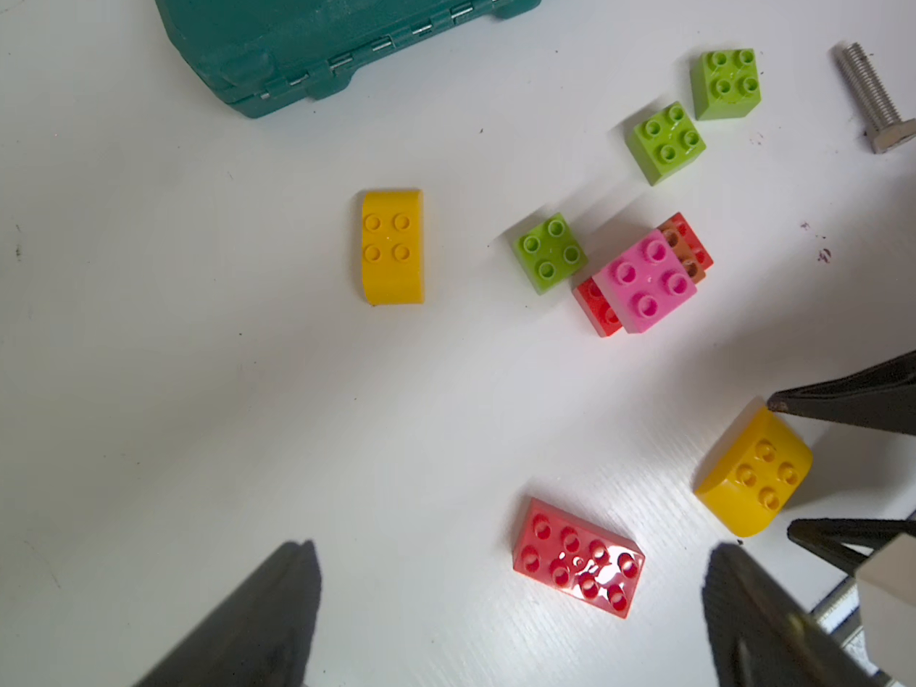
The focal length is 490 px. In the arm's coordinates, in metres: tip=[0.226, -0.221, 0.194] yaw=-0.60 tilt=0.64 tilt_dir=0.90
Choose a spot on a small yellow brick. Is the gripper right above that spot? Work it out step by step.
Small yellow brick: at (762, 468)
Where the gripper would land: (495, 448)
Offset right in the picture ~ 0.143 m
Offset up in the picture ~ -0.009 m
Picture right, in the arm's axes = (cos(yaw), sin(yaw)) = (cos(-0.60), sin(-0.60)) = (0.825, -0.565)
Picture up, in the arm's axes = (-sin(yaw), cos(yaw)) = (0.565, 0.825)
Move = offset right * picture right + offset up * picture up = 0.143 * (0.825, -0.565) + (-0.009) * (0.565, 0.825) = (0.113, -0.088) m
Goal = tip + move = (0.226, -0.221) + (0.113, -0.088) = (0.339, -0.309) m
Distance to move = sqrt(0.113**2 + (-0.088)**2) = 0.143 m
Lined up (within 0.02 m)? 0.143 >= 0.02, so no
